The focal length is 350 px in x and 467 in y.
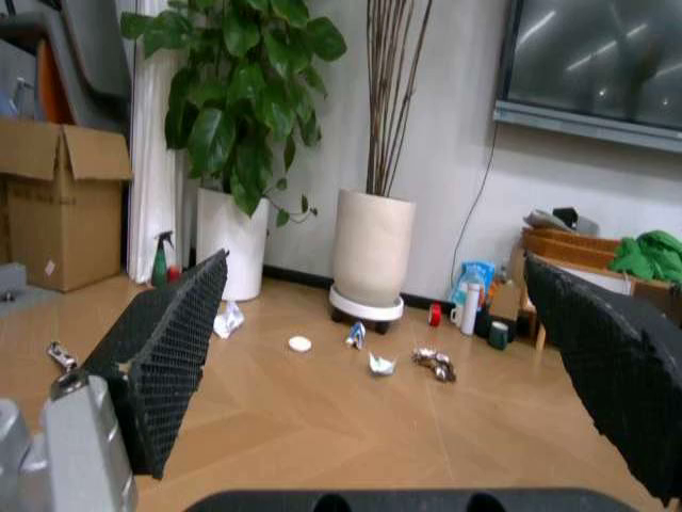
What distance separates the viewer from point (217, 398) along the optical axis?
3.442 feet

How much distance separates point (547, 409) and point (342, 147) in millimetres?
1459

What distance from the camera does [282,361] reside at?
1.314m

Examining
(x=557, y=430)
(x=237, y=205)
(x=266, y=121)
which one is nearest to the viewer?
(x=557, y=430)

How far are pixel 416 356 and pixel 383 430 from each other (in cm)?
47.7

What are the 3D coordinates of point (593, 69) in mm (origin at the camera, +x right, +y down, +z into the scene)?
(1360, -758, 1808)

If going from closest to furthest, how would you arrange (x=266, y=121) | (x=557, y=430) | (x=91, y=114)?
(x=557, y=430)
(x=266, y=121)
(x=91, y=114)

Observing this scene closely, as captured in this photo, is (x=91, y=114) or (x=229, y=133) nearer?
(x=229, y=133)

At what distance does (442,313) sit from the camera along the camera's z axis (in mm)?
2116

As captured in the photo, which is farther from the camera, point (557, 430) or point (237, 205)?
point (237, 205)

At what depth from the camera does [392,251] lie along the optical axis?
1647mm

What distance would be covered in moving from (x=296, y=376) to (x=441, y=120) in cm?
142.8

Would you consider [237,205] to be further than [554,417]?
Yes

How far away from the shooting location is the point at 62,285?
1.474m

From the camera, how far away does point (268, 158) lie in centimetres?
160.2

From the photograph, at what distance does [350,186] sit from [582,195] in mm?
1361

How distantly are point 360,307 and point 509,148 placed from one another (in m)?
1.159

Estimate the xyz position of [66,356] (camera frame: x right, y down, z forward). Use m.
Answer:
(-0.835, 0.224, 1.043)

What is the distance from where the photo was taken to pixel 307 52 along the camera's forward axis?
1665mm

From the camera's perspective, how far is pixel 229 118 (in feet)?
5.019

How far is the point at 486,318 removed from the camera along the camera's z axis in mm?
1833

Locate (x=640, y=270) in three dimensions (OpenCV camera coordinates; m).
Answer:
(1.517, 0.041, 1.699)

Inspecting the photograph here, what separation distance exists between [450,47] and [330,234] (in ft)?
3.515
